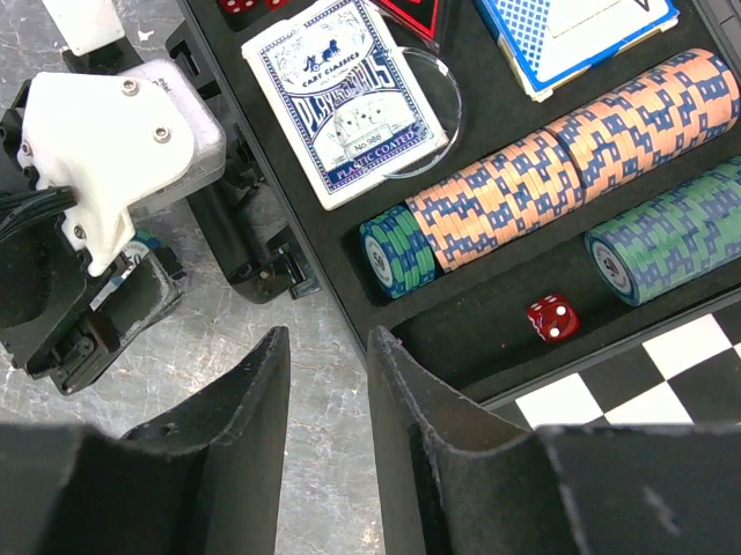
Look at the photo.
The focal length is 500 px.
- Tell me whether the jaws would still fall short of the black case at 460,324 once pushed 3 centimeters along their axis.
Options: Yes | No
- Yes
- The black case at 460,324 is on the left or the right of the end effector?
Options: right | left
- right
